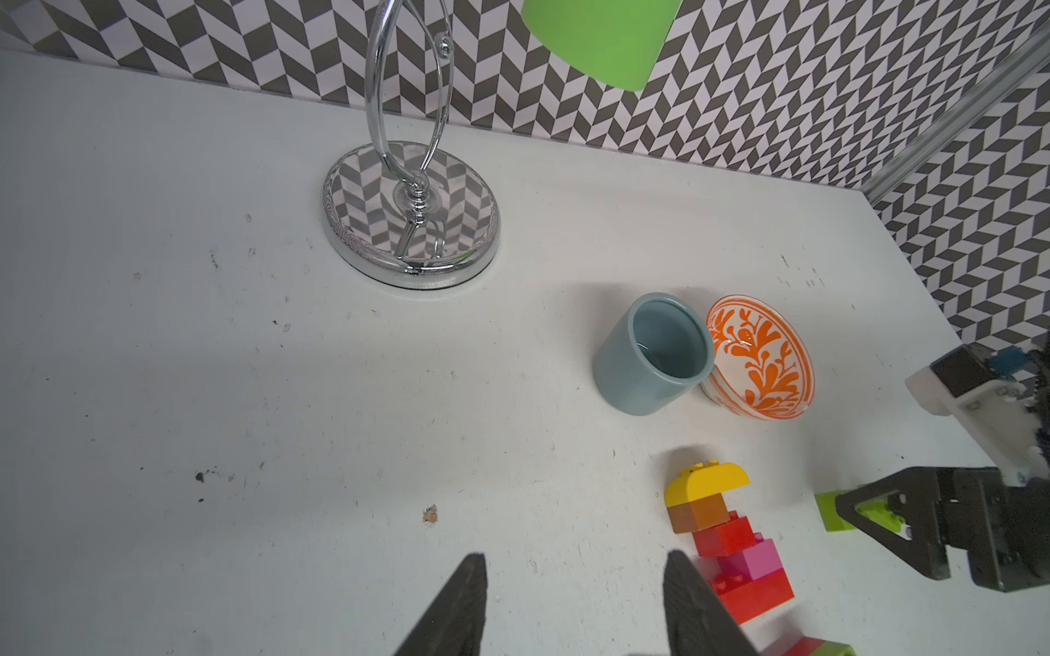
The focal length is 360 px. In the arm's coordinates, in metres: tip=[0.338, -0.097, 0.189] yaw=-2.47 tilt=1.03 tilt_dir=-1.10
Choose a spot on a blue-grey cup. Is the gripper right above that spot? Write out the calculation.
Blue-grey cup: at (661, 324)
Going straight down, the gripper lands at: (475, 574)
Gap right in the picture ≈ 0.131 m
Gap up in the picture ≈ 0.171 m
Picture right, in the arm's axes = (cos(yaw), sin(yaw)) = (cos(-2.47), sin(-2.47)) = (-0.783, -0.622)
Picture up, in the arm's axes = (-sin(yaw), cos(yaw)) = (0.622, -0.783)
Move = gap right × picture right + gap up × picture up = 0.131 × (-0.783, -0.622) + 0.171 × (0.622, -0.783) = (0.004, -0.215) m
Target = tip + move = (0.338, -0.097) + (0.004, -0.215) = (0.342, -0.312) m
Length of the move = √(0.004² + (-0.215)²) = 0.215 m
Lined up (within 0.02 m)? 0.215 ≥ 0.02, so no
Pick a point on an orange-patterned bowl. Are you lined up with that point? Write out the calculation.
Orange-patterned bowl: at (760, 381)
Going straight down, the gripper lands at: (475, 574)
Gap right in the picture ≈ 0.260 m
Gap up in the picture ≈ 0.156 m
Picture right, in the arm's axes = (cos(yaw), sin(yaw)) = (cos(-2.47), sin(-2.47)) = (-0.783, -0.622)
Picture up, in the arm's axes = (-sin(yaw), cos(yaw)) = (0.622, -0.783)
Move = gap right × picture right + gap up × picture up = 0.260 × (-0.783, -0.622) + 0.156 × (0.622, -0.783) = (-0.107, -0.284) m
Target = tip + move = (0.338, -0.097) + (-0.107, -0.284) = (0.231, -0.381) m
Length of the move = √((-0.107)² + (-0.284)²) = 0.303 m
Lined up (within 0.02 m)? 0.303 ≥ 0.02, so no
